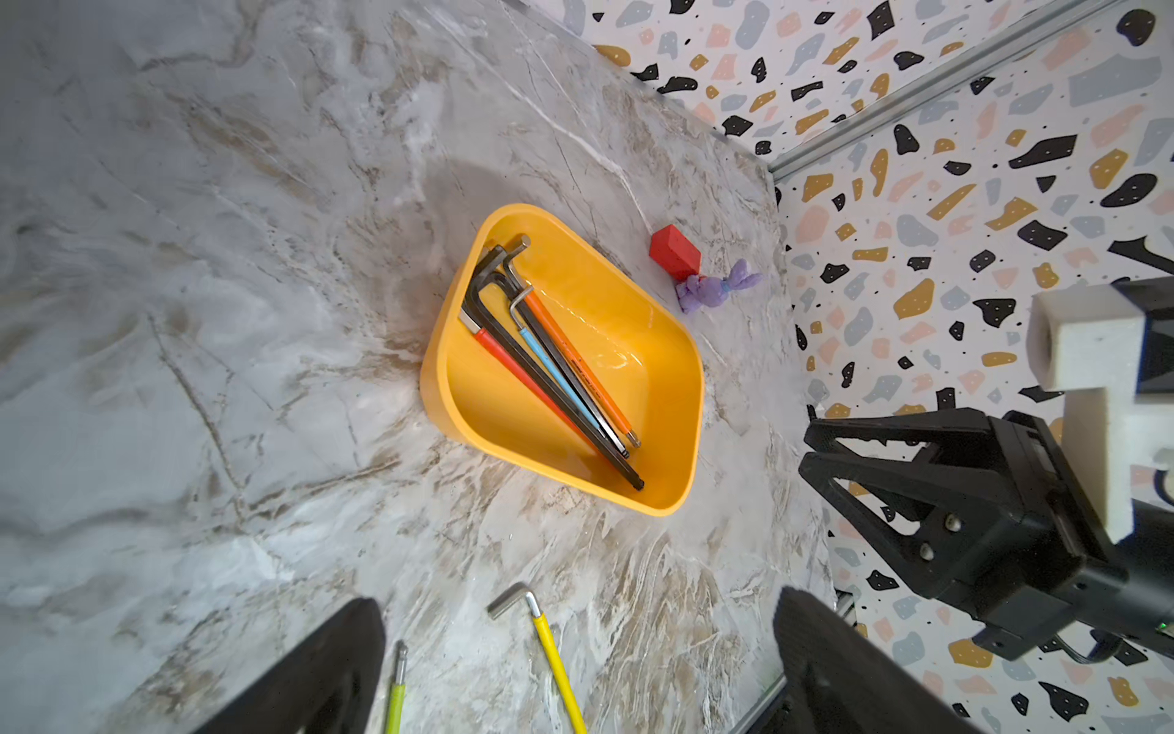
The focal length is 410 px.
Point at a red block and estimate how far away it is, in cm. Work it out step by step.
Position in the image: (674, 253)
Opposite edges: (654, 233), (695, 274)
Size in pixels = √((695 − 654)² + (274 − 233)²) = 58 px
True size ≈ 6.3 cm
Distance = focal length × true size ÷ size in pixels = 410 × 6.3 ÷ 58 = 44.5 cm
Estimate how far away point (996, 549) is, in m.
0.172
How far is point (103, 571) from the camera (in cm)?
18.2
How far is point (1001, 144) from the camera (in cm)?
54.7
